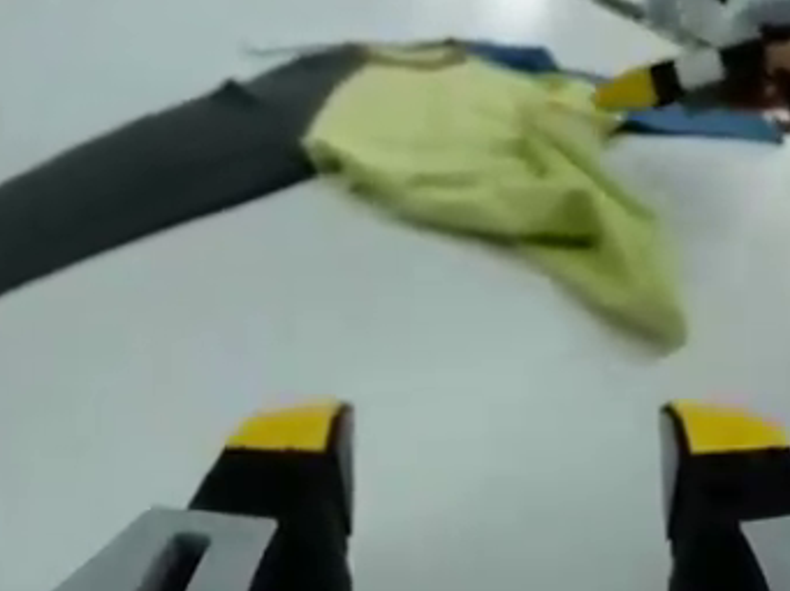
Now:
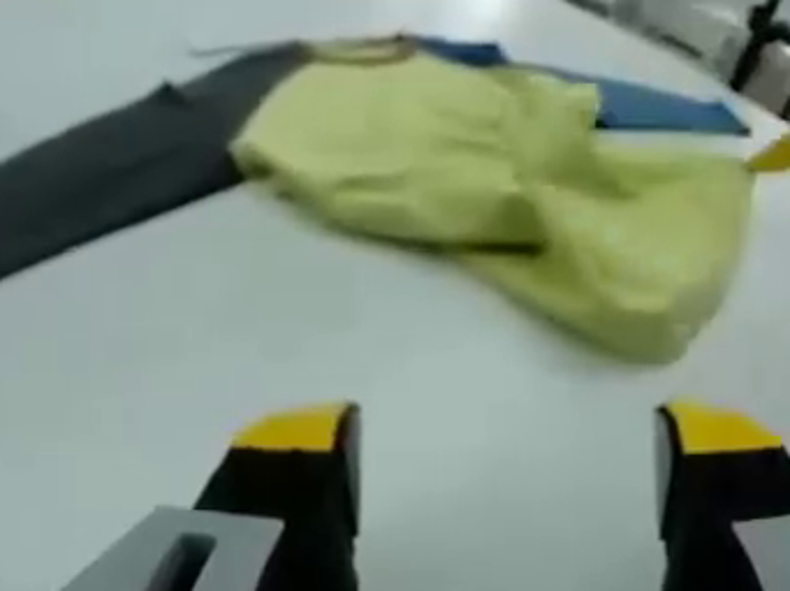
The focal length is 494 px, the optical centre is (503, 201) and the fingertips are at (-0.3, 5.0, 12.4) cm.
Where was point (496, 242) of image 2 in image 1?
[558, 234]
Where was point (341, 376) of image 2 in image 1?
[385, 369]
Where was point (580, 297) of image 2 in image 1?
[633, 288]
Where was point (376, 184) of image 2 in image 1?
[444, 180]
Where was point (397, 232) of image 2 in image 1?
[467, 224]
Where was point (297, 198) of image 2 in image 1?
[371, 192]
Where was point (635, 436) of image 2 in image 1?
[646, 435]
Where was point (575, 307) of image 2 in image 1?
[628, 297]
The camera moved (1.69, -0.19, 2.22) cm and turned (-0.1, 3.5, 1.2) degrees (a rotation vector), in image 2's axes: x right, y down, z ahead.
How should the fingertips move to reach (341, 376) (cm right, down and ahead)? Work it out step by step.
Same point in image 1: (385, 369)
Lens distortion: too large to triangulate
Depth by eye ~ 18.2 cm
Right of the camera ~ -6.5 cm
Down from the camera ~ 7.0 cm
Offset = (right, down, depth) - fingertips = (-6.5, 7.0, 18.2) - (-0.3, 5.0, 12.4) = (-6.2, 2.0, 5.8) cm
Between the fingers? no
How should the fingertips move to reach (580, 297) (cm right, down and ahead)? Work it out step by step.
Same point in image 1: (633, 288)
Lens distortion: too large to triangulate
Depth by eye ~ 22.3 cm
Right of the camera ~ 3.6 cm
Down from the camera ~ 4.5 cm
Offset = (right, down, depth) - fingertips = (3.6, 4.5, 22.3) - (-0.3, 5.0, 12.4) = (3.9, -0.5, 9.9) cm
Between the fingers? no
